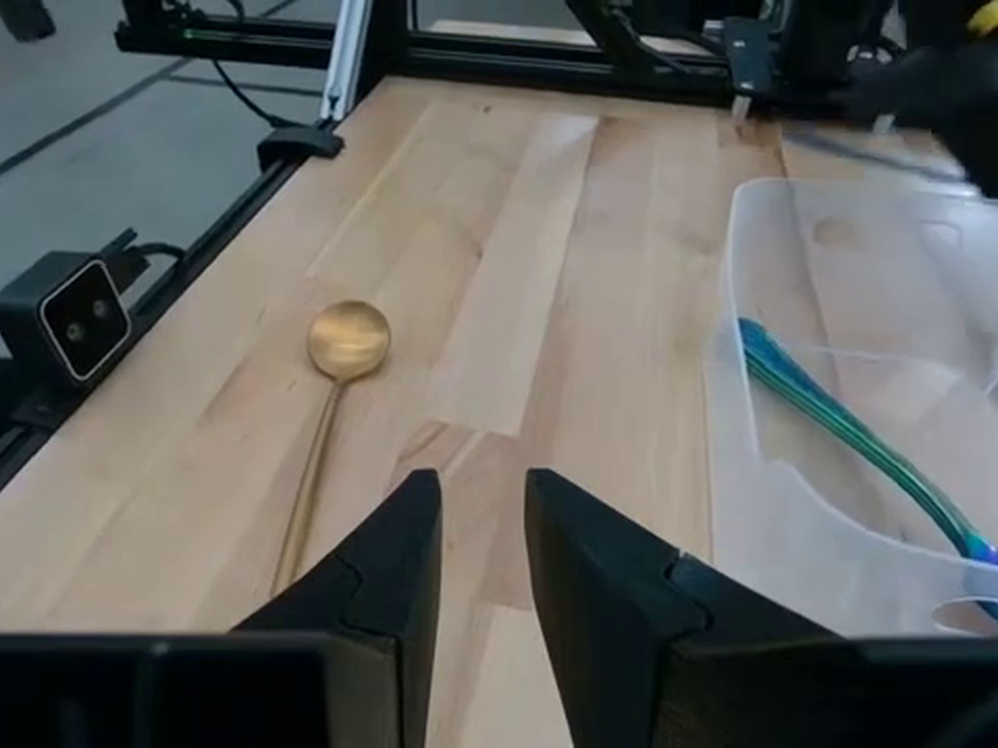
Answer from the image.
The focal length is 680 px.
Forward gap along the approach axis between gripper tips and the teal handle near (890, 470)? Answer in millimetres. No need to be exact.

134 millimeters

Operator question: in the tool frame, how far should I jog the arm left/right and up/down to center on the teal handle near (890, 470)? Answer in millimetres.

Right 166 millimeters, down 69 millimeters

